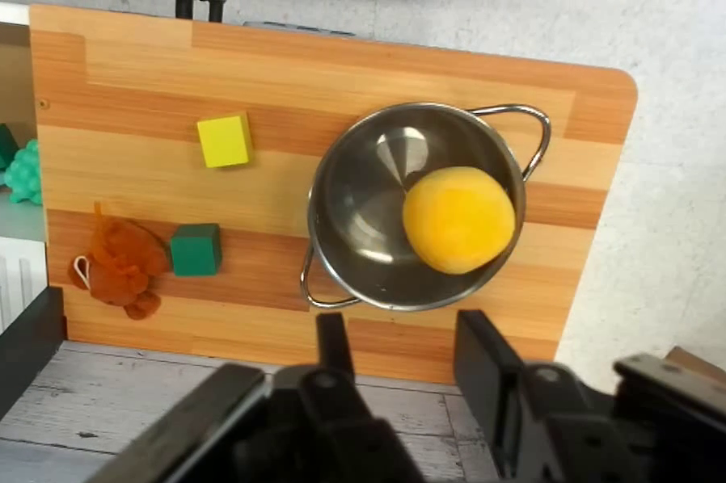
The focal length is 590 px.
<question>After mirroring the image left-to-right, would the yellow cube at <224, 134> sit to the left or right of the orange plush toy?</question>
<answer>left</answer>
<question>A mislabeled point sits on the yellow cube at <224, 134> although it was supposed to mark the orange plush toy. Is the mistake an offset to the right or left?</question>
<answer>right</answer>
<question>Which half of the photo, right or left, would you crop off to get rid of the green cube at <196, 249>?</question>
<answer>left</answer>
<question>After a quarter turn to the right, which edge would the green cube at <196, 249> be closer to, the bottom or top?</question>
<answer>top</answer>
